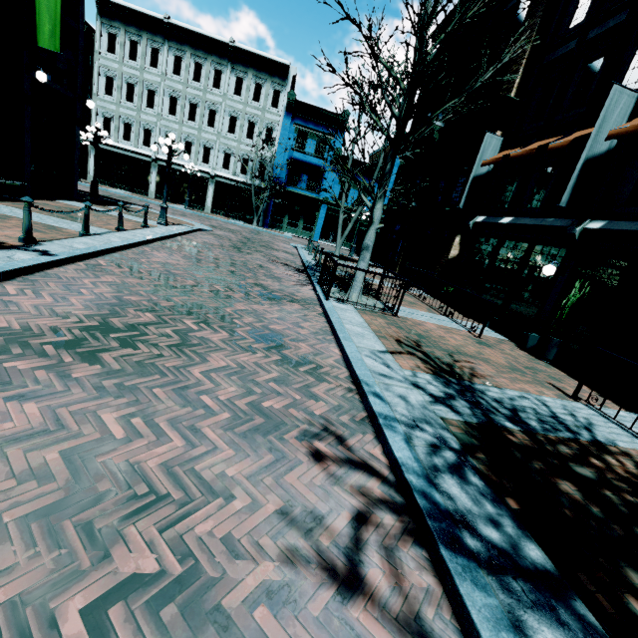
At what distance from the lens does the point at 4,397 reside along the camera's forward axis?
8.75 feet

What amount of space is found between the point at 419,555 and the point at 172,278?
6840 mm

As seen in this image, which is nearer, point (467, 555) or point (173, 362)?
point (467, 555)

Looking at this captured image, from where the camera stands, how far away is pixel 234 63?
26.6m

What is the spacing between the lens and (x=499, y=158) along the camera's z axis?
1146 centimetres

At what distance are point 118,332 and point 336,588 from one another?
3.85 metres

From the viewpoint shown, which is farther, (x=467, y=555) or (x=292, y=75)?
(x=292, y=75)

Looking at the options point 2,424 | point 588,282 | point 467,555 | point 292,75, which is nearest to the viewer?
point 467,555

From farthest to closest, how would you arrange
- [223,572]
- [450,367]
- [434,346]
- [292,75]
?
[292,75] → [434,346] → [450,367] → [223,572]

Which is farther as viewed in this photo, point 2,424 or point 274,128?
point 274,128

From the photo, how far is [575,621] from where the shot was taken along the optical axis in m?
1.96

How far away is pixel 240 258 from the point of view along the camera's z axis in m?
11.9

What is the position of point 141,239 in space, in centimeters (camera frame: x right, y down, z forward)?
(-536, -239, 962)

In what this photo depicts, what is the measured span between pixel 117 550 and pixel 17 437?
4.18 ft

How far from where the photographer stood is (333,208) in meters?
30.9

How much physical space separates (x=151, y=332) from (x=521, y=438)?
510 cm

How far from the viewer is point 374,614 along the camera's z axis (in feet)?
6.04

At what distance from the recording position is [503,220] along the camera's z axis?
38.1ft

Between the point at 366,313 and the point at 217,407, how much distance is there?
18.3 feet

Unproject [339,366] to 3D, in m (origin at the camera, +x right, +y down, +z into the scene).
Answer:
(0.32, 0.74, 4.99)

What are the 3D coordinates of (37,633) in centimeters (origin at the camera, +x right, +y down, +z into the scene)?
(-126, 140, 142)

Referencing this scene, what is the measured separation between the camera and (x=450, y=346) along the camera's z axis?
24.0 feet

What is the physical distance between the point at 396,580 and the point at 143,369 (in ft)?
10.1
